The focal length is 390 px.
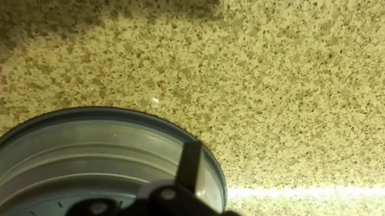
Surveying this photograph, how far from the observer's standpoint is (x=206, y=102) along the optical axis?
388 mm

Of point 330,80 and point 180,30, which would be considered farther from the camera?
point 330,80

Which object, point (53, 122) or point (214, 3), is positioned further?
point (53, 122)

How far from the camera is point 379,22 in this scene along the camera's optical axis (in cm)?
34.8

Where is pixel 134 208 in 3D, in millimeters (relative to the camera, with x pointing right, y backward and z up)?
(-17, -119, -30)

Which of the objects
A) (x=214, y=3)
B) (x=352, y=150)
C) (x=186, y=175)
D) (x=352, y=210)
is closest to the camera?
(x=186, y=175)

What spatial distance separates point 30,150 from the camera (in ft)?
1.22

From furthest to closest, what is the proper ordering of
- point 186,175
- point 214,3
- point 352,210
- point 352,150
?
point 352,210 → point 352,150 → point 214,3 → point 186,175

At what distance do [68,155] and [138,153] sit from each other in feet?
0.19

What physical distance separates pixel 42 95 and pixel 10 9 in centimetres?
8.0

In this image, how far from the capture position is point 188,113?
15.50 inches

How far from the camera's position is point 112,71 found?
0.36m

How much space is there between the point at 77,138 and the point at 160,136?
7.4 centimetres

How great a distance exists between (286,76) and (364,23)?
86 mm

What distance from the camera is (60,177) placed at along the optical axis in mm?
343

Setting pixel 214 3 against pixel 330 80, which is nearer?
pixel 214 3

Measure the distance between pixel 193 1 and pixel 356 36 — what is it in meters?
0.15

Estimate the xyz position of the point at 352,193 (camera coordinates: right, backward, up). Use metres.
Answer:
(0.200, -0.472, -0.108)

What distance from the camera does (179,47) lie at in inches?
13.98

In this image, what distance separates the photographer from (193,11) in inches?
13.29

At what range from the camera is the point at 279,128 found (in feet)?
1.35

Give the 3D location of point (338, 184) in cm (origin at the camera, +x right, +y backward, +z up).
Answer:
(17.7, -46.1, -9.3)

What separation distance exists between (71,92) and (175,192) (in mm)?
281
